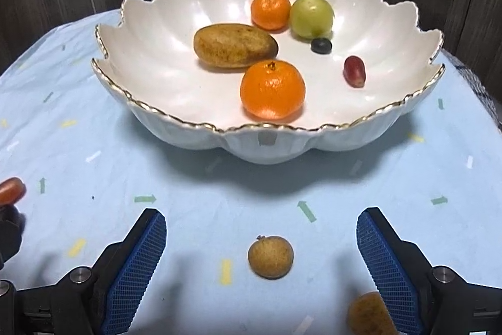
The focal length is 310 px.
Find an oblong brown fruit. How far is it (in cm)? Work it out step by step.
Location: (234, 45)
Opposite edges: (193, 47), (277, 47)
Span in the image = 277 - 193 = 84 px
Actual span: about 7.5 cm
Distance = focal length * actual span / span in the image = 310 * 7.5 / 84 = 27.7 cm
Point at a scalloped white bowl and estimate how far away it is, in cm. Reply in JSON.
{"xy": [156, 64], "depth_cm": 27.2}
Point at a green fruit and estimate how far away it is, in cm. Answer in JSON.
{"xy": [311, 16], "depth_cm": 29.6}
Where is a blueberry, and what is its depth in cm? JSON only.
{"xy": [320, 45], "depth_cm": 29.6}
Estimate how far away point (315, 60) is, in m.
0.293
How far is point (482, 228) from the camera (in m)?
0.157
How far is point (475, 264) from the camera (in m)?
0.140
